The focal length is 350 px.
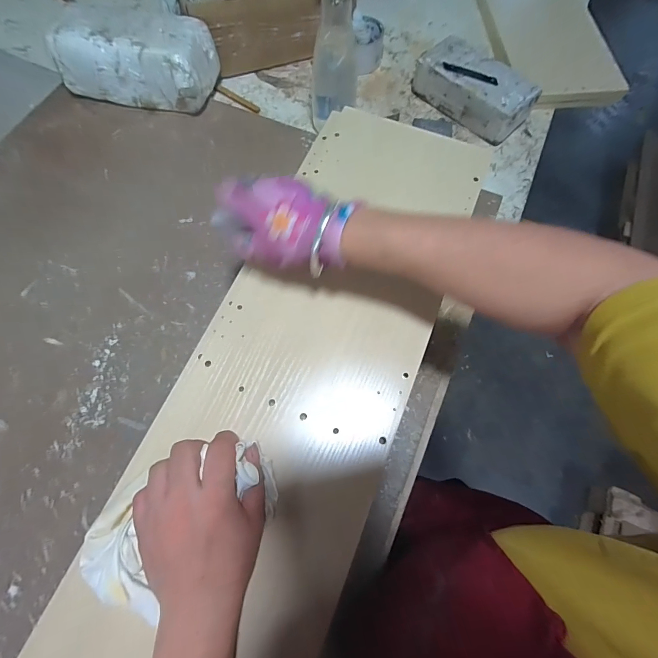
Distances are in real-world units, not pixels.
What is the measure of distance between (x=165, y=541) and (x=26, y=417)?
35.3cm

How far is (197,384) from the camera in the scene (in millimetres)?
330

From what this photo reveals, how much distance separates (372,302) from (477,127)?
0.493 meters

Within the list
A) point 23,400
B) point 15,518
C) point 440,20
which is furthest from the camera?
point 440,20

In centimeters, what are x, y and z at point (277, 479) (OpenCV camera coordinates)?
(-4.4, 12.8, 29.6)

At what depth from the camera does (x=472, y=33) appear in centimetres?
75.9

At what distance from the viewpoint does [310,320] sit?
13.79 inches

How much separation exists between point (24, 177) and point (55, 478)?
496mm

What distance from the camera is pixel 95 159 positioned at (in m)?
0.602

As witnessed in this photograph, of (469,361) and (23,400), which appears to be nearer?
(23,400)

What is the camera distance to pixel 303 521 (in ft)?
0.938

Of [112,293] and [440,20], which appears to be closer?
[112,293]

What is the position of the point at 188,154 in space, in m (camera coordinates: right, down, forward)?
(-0.251, -0.312, 0.620)

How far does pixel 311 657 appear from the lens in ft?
0.853

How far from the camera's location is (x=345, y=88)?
21.89 inches

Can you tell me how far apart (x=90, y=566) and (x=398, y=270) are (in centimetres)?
32.2

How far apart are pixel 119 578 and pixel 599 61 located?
1.140 m

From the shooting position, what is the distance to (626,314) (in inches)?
7.75

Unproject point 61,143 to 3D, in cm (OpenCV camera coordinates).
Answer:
(-47.0, -32.5, 61.0)

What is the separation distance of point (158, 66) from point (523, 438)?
1475 mm

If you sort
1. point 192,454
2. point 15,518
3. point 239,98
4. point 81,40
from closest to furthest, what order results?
point 192,454, point 15,518, point 81,40, point 239,98

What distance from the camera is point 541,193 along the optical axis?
1.772 metres

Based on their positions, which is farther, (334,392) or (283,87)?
(283,87)
